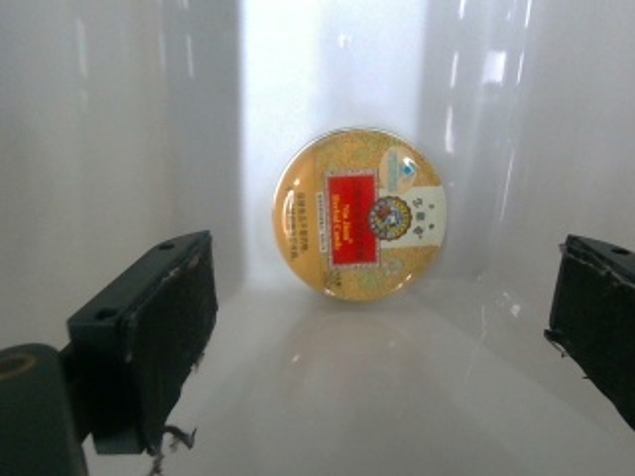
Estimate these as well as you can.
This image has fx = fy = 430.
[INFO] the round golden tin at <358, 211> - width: 68 millimetres.
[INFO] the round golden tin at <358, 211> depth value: 172 millimetres.
